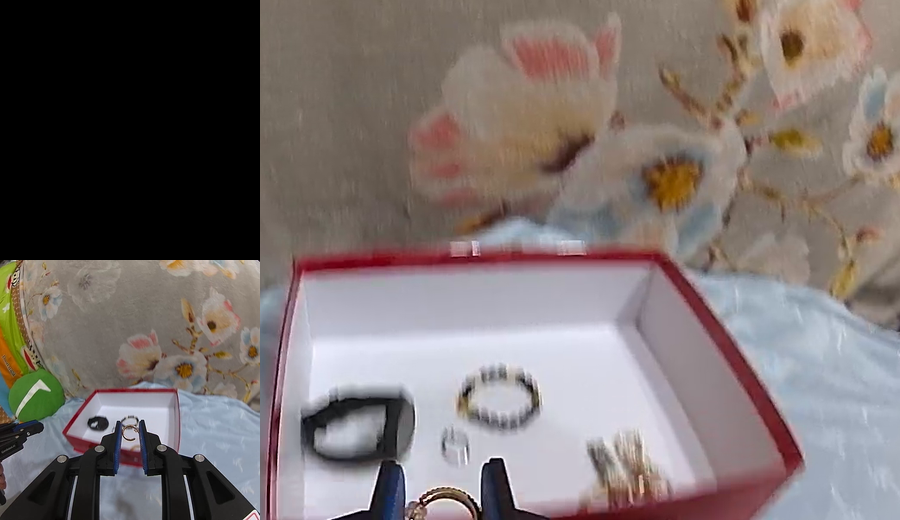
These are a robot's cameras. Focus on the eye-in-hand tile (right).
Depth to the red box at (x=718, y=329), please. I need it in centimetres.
roughly 41.5 centimetres
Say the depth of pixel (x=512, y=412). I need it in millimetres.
roughly 402 millimetres
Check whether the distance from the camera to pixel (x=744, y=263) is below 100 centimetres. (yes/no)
yes
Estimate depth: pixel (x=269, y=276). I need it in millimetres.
roughly 428 millimetres
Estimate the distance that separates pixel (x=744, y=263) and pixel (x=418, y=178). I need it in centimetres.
roughly 41.3 centimetres
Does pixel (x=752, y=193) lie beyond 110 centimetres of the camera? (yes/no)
no
